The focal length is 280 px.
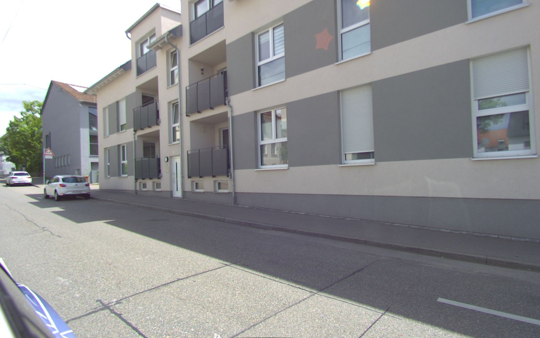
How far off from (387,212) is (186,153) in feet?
31.3

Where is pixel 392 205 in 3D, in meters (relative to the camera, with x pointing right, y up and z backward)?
(3.22, -0.92, -7.15)

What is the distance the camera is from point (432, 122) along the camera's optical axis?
6.50m

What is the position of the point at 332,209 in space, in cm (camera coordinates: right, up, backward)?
(196, -118, -831)

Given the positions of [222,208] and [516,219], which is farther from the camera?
[222,208]

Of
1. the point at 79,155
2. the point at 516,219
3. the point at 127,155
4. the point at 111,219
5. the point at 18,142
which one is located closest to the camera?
the point at 516,219

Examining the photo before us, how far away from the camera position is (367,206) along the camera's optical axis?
7.59 metres

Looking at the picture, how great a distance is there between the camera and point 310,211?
28.9 feet

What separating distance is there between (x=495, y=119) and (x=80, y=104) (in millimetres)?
36083

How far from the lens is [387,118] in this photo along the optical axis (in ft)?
23.6

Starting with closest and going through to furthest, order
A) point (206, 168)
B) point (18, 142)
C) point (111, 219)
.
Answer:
point (111, 219), point (206, 168), point (18, 142)

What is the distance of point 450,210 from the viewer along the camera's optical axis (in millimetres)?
6314

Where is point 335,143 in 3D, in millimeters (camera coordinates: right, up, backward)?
(2018, 704, -8186)

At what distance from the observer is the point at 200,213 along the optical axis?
9952mm

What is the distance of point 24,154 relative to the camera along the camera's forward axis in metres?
47.6

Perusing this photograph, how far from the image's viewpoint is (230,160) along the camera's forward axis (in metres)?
11.3

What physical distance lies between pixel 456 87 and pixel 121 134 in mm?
18577

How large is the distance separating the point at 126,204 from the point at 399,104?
12.4m

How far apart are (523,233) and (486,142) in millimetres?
1897

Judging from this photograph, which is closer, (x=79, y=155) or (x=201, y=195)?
(x=201, y=195)

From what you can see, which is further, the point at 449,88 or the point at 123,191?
the point at 123,191

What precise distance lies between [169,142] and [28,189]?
69.0ft

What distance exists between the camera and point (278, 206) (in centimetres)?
970
